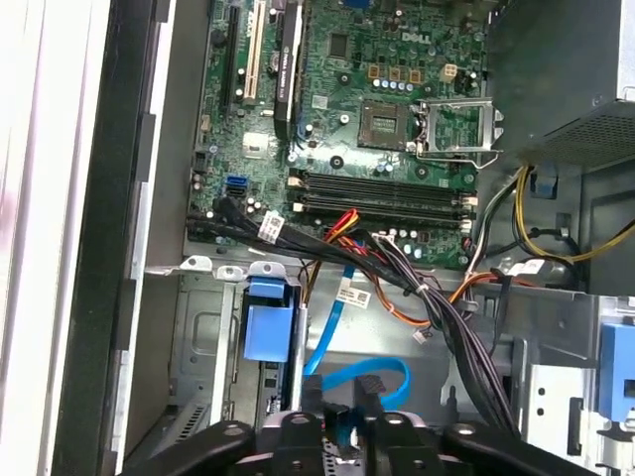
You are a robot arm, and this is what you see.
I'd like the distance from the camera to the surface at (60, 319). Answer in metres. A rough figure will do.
0.34 m
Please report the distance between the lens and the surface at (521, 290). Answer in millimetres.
262 mm
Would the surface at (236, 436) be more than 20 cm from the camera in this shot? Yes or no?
no
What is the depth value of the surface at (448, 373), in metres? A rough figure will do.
0.30 m
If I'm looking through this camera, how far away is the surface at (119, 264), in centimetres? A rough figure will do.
17 cm
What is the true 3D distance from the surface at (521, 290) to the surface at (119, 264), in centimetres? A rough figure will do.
24 cm
